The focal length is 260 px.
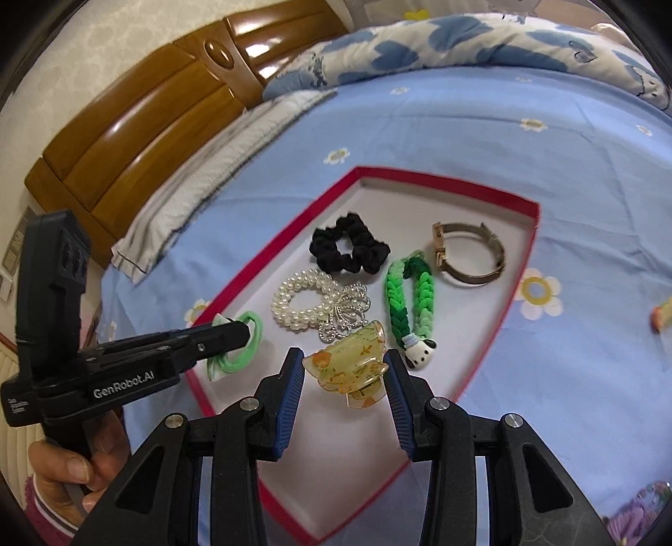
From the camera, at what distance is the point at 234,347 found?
16.5 centimetres

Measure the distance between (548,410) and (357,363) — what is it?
0.123 meters

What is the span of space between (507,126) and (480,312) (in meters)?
0.311

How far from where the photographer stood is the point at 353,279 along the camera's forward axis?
0.216 meters

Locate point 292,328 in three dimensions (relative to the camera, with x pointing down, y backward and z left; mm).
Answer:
(32, -203, 39)

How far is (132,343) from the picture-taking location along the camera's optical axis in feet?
0.455

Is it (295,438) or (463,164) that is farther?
(463,164)

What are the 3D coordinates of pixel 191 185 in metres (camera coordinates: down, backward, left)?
(-0.234, -0.480, 0.339)

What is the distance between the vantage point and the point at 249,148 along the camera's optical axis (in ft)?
1.760

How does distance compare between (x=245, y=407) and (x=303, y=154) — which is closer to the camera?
(x=245, y=407)

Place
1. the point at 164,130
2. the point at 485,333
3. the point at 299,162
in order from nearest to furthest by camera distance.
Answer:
the point at 485,333
the point at 299,162
the point at 164,130

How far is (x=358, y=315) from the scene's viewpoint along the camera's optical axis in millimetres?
192

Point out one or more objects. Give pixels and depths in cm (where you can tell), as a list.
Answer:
- beaded bracelet (643, 504)
- pearl bracelet (311, 303)
- red-rimmed white tray (521, 210): 17.7 cm
- wooden headboard (147, 126): 57.8 cm
- watch (471, 252): 18.9 cm
- green braided strap (412, 294): 18.8 cm

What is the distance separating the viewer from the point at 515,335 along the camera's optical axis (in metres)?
0.140

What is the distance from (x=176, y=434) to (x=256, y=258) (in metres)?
0.204

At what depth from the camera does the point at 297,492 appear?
0.128m

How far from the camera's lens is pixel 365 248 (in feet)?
0.671

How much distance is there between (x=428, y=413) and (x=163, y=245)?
0.539 m
